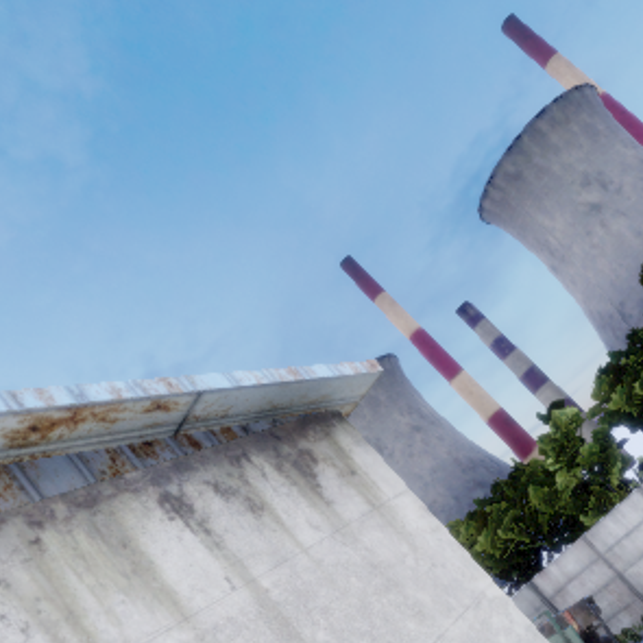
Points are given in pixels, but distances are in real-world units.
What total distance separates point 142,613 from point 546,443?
2240 centimetres

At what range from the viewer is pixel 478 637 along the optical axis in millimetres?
6329

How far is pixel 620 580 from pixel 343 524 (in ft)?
65.2

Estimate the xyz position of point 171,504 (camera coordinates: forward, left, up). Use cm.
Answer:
(579, 120, -154)

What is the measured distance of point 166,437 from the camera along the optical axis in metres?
6.39

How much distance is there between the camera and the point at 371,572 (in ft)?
20.7

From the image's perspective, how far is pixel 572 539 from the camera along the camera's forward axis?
2573 centimetres

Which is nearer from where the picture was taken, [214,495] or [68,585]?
[68,585]

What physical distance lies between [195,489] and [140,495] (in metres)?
0.50

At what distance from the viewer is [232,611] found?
17.2 feet

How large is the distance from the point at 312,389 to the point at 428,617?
2.64 meters

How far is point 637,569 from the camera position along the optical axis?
2175 cm

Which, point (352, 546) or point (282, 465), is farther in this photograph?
point (282, 465)

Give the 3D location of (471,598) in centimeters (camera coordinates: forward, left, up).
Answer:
(674, -156, -288)

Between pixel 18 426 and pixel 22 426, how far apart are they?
1.3 inches

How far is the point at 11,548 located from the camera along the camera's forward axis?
482 cm

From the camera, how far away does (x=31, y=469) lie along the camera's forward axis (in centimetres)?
541

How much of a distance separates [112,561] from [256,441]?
7.02ft

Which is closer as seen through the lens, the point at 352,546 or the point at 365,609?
the point at 365,609

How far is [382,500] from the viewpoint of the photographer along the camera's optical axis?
7278 millimetres

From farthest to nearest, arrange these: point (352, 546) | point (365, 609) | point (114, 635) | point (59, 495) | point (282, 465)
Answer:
point (282, 465) → point (352, 546) → point (365, 609) → point (59, 495) → point (114, 635)

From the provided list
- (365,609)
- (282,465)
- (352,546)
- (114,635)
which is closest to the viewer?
(114,635)

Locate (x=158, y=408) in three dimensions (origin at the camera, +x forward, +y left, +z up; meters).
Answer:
(5.99, 1.31, -0.77)
